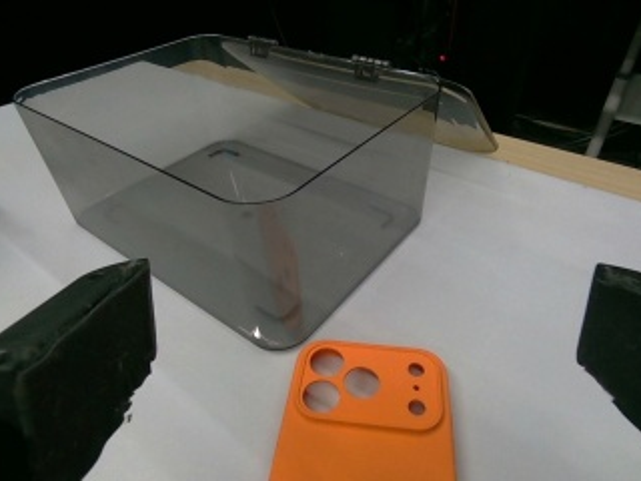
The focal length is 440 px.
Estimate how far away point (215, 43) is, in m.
0.371
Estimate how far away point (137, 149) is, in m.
0.363
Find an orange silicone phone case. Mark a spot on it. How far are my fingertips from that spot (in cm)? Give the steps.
Where the fingertips would meet: at (356, 265), depth: about 11.2 cm
Orange silicone phone case: at (367, 411), depth: about 19.2 cm
Ahead = object depth - fingertip depth = 19.2 - 11.2 = 8.0 cm
Right of the fingertips: about 1.1 cm
Down from the fingertips: about 6.9 cm
Straight-line distance = sqrt(ahead^2 + right^2 + down^2) = sqrt(8.0^2 + 1.1^2 + 6.9^2) = 10.6 cm
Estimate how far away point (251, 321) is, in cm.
22.5
